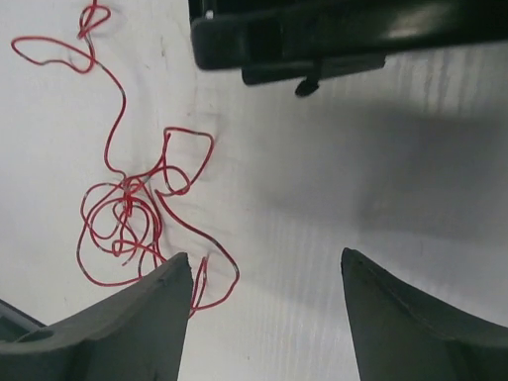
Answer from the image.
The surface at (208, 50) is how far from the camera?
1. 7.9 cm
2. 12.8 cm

1

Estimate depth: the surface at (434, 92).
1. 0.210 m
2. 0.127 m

2

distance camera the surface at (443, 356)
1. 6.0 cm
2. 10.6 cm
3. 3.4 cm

1

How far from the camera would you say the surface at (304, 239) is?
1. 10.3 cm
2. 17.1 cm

2

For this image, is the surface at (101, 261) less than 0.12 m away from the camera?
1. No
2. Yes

1

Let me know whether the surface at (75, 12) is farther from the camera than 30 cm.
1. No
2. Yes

1

